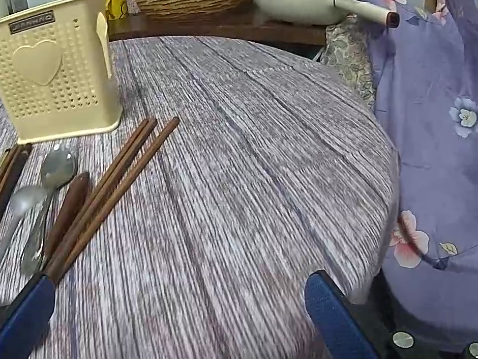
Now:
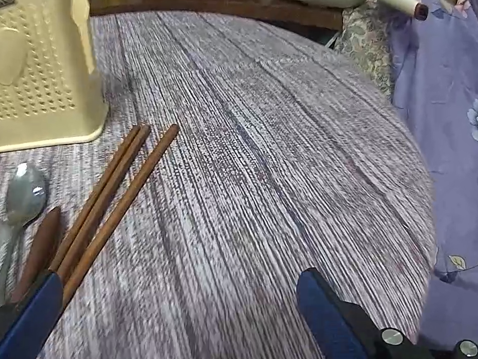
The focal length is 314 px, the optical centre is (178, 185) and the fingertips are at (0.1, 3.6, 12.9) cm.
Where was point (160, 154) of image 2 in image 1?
[165, 136]
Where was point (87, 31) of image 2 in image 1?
[106, 46]
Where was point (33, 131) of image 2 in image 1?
[62, 124]
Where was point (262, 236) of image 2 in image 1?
[243, 183]
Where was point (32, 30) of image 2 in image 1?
[66, 42]
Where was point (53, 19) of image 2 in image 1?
[83, 34]
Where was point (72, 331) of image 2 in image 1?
[98, 251]
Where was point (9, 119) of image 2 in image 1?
[43, 114]
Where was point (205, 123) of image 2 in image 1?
[200, 116]
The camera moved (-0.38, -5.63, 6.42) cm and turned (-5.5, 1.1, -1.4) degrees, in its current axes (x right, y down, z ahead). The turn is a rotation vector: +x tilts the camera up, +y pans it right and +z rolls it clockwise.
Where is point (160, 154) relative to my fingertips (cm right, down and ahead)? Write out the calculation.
Match in image 1: (165, 136)
Lens distortion: small
Without the rotation = (165, 136) rotated by (5.5, -1.1, 1.4) degrees = (160, 104)
Shift in y = 104 − 154 = -50 px
Pixels from centre = 104 − 185 = -81 px
Depth = (focal length × move down − pixels from centre × move ahead) / shift = (314 × (-5.63) − (-81) × 6.42) / (-50) = (-1767.82 − (-520.02)) / (-50) = -1247.8 / (-50) = 25.0 cm
Right of the camera = (x − centre x) × depth / focal length = (160 − 178) × 25.0 / 314 = -1.4 cm
Down from the camera = (y − centre y) × depth / focal length = (154 − 185) × 25.0 / 314 = -2.5 cm
From the fingertips = (right, down, depth) − fingertips = (-1.4, -2.5, 25.0) − (0.1, 3.6, 12.9) = (-1.5, -6.1, 12.1) cm
Between the fingers? no
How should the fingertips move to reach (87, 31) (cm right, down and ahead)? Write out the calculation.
Match in image 1: (106, 46)
Lens distortion: large, but it mostly cancels out here
Without the rotation = (106, 46) rotated by (5.5, -1.1, 1.4) degrees = (100, 6)
Shift in y = 6 − 31 = -25 px
Pixels from centre = 6 − 185 = -179 px
Depth = (focal length × move down − pixels from centre × move ahead) / shift = (314 × (-5.63) − (-179) × 6.42) / (-25) = (-1767.82 − (-1149.18)) / (-25) = -618.64 / (-25) = 24.7 cm
Right of the camera ≈ -8.2 cm
Down from the camera ≈ -13.6 cm
From the fingertips = (right, down, depth) − fingertips = (-8.2, -13.6, 24.7) − (0.1, 3.6, 12.9) = (-8.3, -17.2, 11.8) cm
Between the fingers? no
